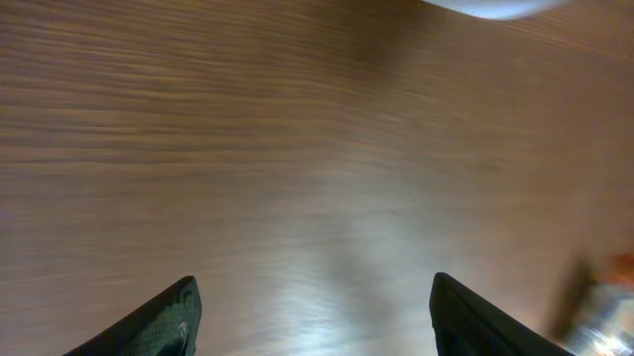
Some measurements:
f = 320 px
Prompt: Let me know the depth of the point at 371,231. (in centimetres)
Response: About 23.6 centimetres

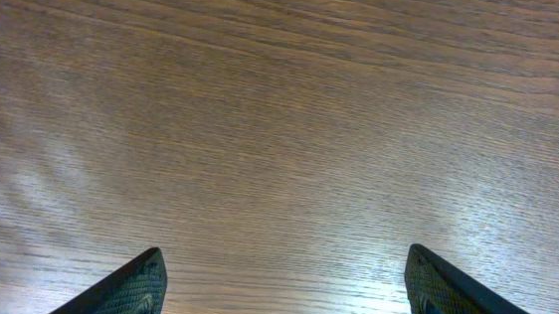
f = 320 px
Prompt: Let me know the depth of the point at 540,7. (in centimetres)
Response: About 14.1 centimetres

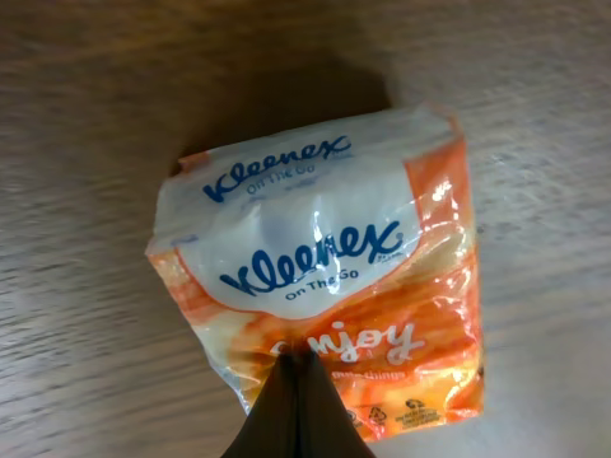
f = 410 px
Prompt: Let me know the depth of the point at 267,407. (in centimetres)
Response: About 6.8 centimetres

